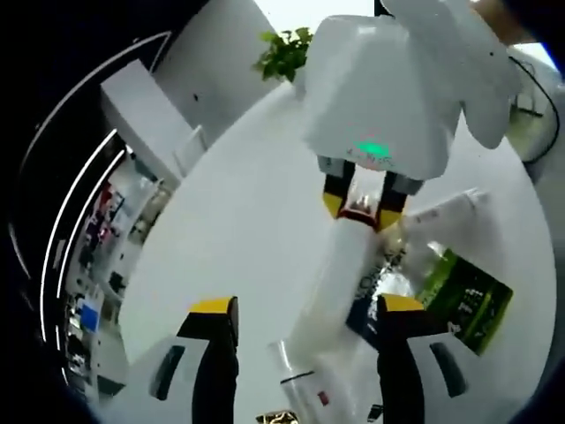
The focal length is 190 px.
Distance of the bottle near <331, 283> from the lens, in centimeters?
15.0 cm.
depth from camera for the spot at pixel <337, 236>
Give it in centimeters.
16.9 cm.
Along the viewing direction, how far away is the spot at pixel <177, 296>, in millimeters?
298 mm.
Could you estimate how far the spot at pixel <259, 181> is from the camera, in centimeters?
38.5 cm.
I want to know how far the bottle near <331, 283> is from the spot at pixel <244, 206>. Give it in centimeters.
25.6 cm.
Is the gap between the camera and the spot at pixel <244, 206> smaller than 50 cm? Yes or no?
Yes.
